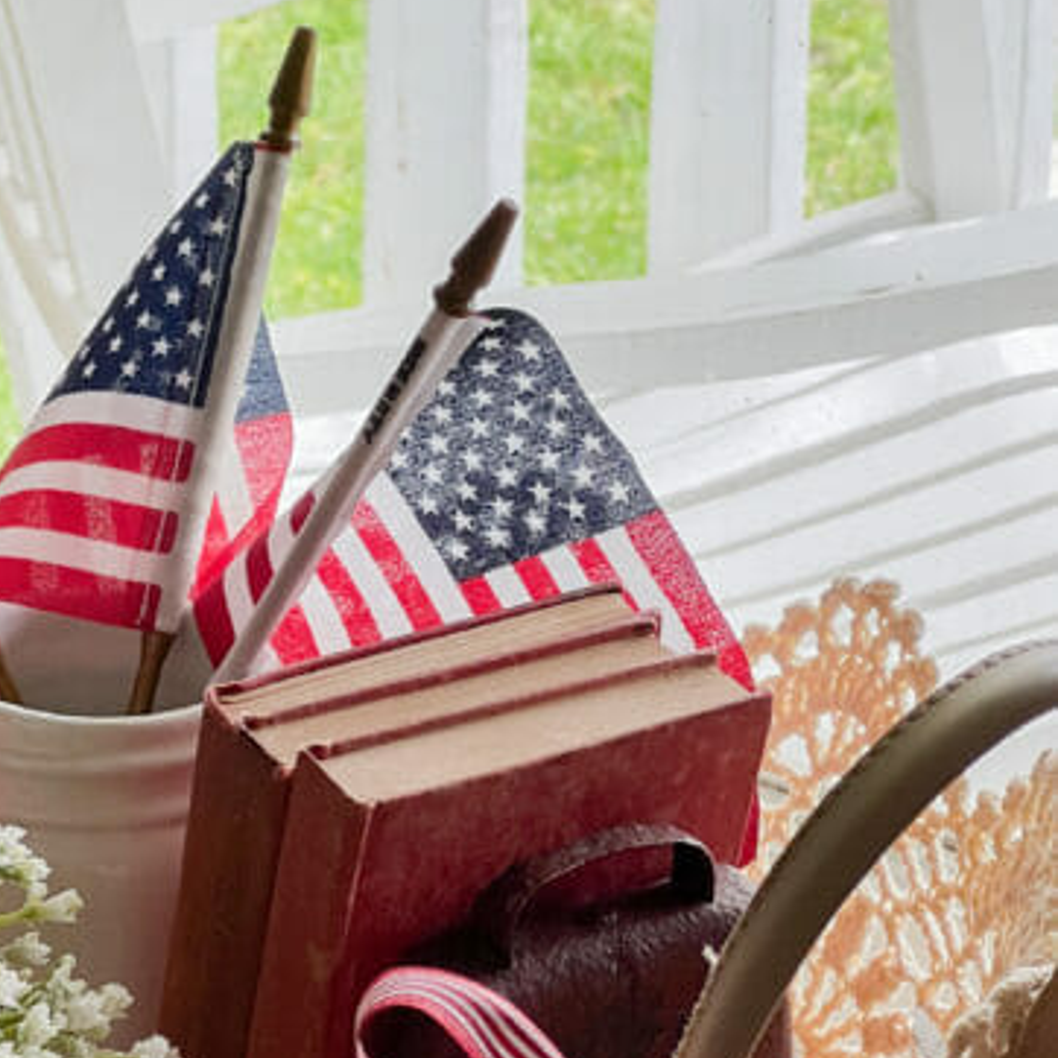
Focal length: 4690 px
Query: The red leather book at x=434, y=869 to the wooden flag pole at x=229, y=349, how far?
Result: 0.168 m
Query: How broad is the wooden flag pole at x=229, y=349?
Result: 0.008 m
